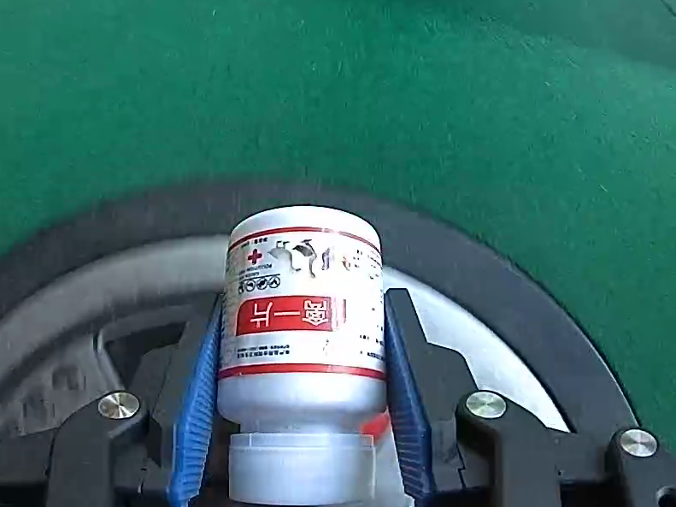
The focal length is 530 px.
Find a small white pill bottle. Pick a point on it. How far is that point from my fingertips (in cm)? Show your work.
Where the fingertips would meet: pixel (295, 312), depth ≈ 13.1 cm
Small white pill bottle: pixel (302, 354), depth ≈ 9.3 cm
Ahead = object depth - fingertip depth = 9.3 - 13.1 = -3.8 cm
Right of the fingertips ≈ 0.1 cm
Down from the fingertips ≈ -0.2 cm
Straight-line distance = sqrt(ahead^2 + right^2 + down^2) = sqrt((-3.8)^2 + 0.1^2 + (-0.2)^2) = 3.8 cm
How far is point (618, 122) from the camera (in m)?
0.168
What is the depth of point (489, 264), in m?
0.141
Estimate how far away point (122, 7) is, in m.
0.210
